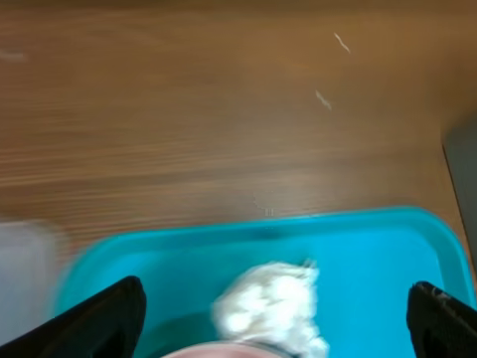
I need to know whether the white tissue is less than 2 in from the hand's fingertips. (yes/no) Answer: No.
